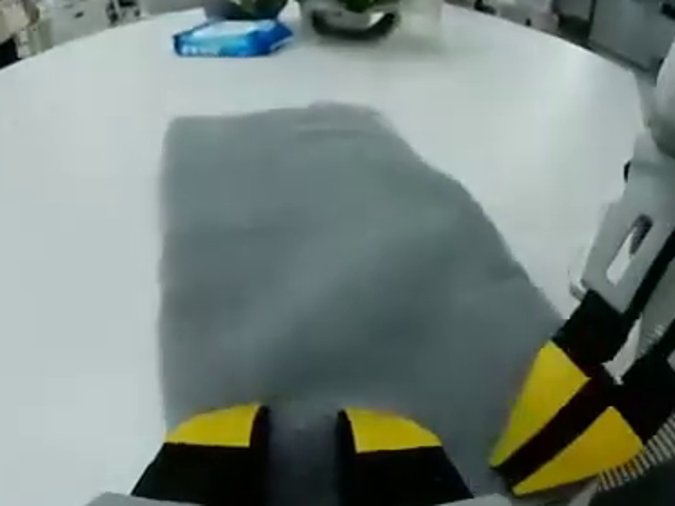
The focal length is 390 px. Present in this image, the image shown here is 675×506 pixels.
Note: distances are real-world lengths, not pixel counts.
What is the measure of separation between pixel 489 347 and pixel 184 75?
47.5 centimetres

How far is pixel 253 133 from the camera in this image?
0.318 metres

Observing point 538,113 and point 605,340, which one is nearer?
point 605,340

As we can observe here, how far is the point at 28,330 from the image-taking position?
0.154 m

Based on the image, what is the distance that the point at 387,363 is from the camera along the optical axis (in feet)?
0.481

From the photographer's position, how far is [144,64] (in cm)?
48.9

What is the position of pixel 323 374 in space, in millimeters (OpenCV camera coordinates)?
(-5, 46, 142)

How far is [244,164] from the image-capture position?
0.277m

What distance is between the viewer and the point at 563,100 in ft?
1.713

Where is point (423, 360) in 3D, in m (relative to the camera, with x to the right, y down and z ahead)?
(0.035, 0.043, 0.150)

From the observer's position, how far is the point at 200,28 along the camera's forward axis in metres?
0.538

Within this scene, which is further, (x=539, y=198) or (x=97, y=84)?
(x=97, y=84)

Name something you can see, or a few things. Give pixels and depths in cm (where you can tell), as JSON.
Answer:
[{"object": "blue pack", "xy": [231, 40], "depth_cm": 49.3}, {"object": "grey towel", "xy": [316, 243]}]

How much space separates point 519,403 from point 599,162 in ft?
1.242

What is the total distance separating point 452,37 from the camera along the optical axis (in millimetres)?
773

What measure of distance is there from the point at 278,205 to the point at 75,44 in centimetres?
90.7

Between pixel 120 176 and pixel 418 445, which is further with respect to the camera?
pixel 120 176

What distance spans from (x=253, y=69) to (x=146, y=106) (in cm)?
15.8
